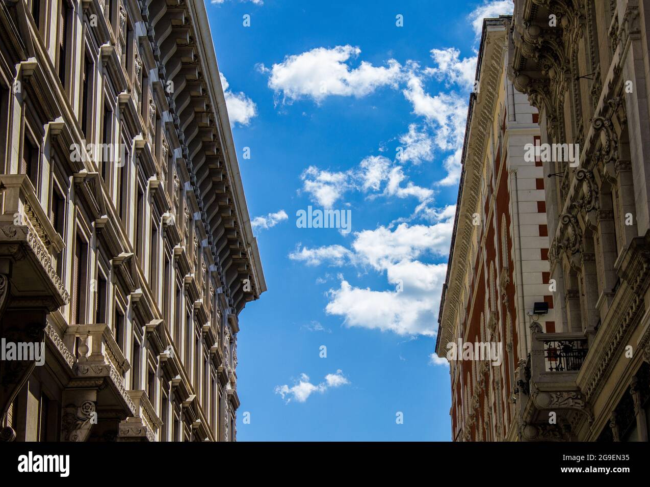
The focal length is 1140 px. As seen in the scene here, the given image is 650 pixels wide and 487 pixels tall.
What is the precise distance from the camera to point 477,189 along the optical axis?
235 feet

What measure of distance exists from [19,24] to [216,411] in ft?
127

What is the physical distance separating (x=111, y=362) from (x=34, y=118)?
700cm

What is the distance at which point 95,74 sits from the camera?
1321 inches

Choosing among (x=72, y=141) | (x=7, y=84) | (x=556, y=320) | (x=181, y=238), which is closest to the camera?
(x=7, y=84)

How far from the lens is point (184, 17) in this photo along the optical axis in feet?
148

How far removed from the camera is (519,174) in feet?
174

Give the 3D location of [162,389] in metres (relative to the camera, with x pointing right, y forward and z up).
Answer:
(-6.30, 44.12, -5.66)

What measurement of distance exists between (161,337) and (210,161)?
14.1 m

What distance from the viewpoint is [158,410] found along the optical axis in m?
42.7

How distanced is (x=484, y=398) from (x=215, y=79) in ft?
98.1

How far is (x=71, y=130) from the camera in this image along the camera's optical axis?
29899 millimetres

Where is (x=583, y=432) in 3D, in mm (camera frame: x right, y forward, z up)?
(7669, 33790, -5620)

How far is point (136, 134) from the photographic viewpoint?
130 ft

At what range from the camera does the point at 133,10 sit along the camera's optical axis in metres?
40.5

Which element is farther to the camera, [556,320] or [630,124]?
[556,320]

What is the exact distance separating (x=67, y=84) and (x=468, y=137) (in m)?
40.4

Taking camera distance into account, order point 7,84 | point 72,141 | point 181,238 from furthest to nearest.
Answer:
point 181,238, point 72,141, point 7,84

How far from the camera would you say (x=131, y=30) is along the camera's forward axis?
3996 centimetres

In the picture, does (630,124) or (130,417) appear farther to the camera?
(130,417)

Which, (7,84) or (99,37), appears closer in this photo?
(7,84)

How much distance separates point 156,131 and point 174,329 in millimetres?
8459

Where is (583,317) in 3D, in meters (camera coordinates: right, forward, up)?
(8.20, 36.04, -2.33)
